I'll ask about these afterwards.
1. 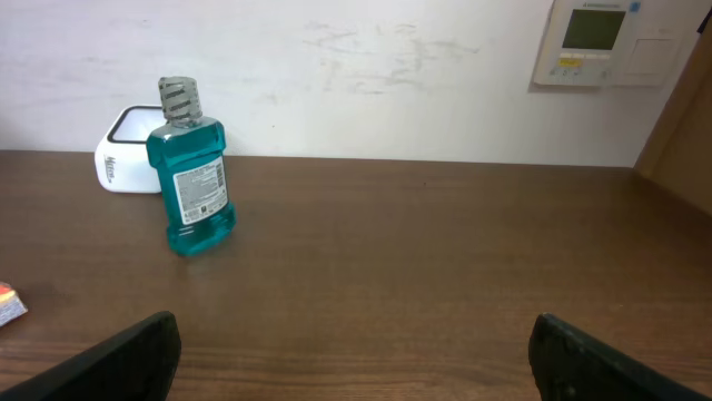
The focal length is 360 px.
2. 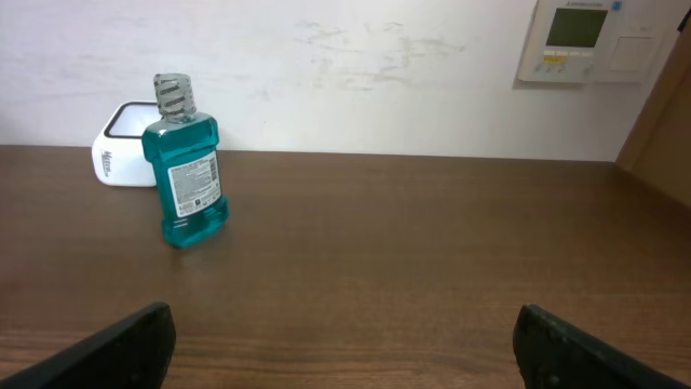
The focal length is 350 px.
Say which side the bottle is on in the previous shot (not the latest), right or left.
left
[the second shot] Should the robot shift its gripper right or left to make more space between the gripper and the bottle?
right
